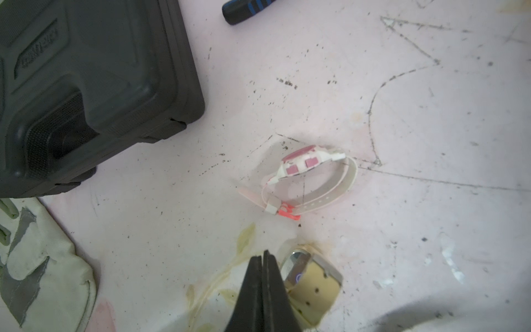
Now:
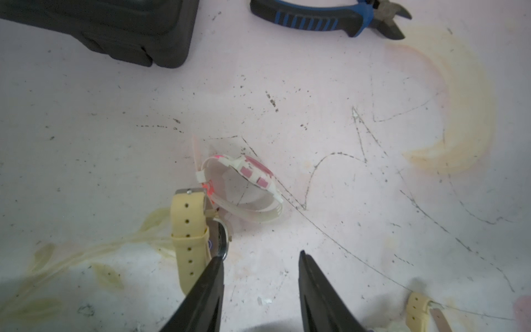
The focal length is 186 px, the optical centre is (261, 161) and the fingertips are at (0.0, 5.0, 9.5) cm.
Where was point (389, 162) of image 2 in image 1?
[481, 37]
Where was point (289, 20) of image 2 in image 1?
[263, 1]
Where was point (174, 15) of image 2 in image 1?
[173, 81]
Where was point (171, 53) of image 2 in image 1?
[189, 108]
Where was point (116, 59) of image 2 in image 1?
[167, 138]
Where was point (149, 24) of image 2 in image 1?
[162, 101]
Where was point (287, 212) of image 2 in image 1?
[360, 178]
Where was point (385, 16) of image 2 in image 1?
out of view
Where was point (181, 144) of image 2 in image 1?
[233, 171]
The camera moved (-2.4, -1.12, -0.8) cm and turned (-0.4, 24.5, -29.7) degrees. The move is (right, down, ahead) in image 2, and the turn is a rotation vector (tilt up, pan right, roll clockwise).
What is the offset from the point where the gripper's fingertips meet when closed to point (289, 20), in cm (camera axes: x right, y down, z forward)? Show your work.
In image 1: (263, 1)
Lens distortion: small, but non-square pixels can throw off triangulation
Depth by eye ≈ 16.3 cm
Right of the camera ≈ 2.5 cm
Down from the camera ≈ -11.5 cm
Offset = (right, down, depth) − fingertips = (2.5, -11.5, 16.3) − (0.0, 5.0, 9.5) = (2.5, -16.5, 6.8) cm
Would the fingertips close on that exact spot? no
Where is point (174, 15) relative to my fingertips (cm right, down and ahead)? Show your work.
In image 1: (173, 81)
Lens distortion: small
Corrected for the turn = (173, 81) rotated by (0.4, -24.5, 29.7) degrees = (126, -12)
Disparity in x = 126 − 174 = -48 px
Pixels from centre = 126 − 261 = -135 px
Depth = (focal length × move right − pixels from centre × move ahead) ÷ disparity = (186 × (-2.4) − (-135) × (-0.8)) ÷ (-48) = (-446.4 − 108) ÷ (-48) = -554.4 ÷ (-48) = 11.5 cm
Right of the camera ≈ -5.4 cm
Down from the camera ≈ -8.4 cm
Offset = (right, down, depth) − fingertips = (-5.4, -8.4, 11.5) − (0.0, 5.0, 9.5) = (-5.4, -13.4, 2.0) cm
Would the fingertips close on that exact spot? no
